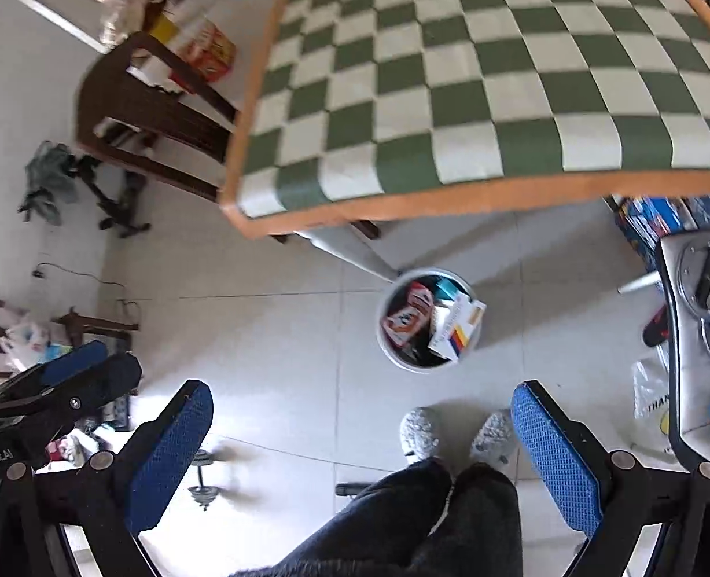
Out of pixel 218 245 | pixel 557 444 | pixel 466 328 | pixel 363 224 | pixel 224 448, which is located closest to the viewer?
pixel 557 444

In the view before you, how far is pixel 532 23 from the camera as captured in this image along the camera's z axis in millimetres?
373

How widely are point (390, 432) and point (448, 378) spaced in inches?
10.01

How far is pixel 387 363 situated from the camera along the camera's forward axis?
1.132 metres

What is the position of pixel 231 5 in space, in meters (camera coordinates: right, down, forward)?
(-1.104, -2.459, 2.258)

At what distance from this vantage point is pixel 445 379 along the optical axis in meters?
1.048

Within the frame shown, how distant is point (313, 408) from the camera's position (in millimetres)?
1206

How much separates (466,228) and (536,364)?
0.487 m

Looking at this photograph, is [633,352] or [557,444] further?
[633,352]

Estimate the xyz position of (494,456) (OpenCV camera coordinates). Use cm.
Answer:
(38.5, 47.2, 86.6)

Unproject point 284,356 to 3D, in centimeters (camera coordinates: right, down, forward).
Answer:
(-25.9, 25.0, 129.3)

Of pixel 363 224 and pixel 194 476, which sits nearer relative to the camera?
pixel 363 224

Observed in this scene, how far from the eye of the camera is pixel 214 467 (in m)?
1.335

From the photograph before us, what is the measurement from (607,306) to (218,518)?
173.3cm

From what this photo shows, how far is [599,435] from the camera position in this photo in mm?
813

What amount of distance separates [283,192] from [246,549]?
1.499 meters

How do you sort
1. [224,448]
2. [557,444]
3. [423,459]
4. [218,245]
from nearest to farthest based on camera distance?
1. [557,444]
2. [423,459]
3. [224,448]
4. [218,245]

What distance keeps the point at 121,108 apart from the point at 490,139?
92.4 centimetres

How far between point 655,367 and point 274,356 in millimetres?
1313

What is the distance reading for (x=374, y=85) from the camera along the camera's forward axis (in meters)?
0.459

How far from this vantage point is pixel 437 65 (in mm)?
423

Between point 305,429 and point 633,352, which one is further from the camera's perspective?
point 305,429

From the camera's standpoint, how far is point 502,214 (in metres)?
1.071
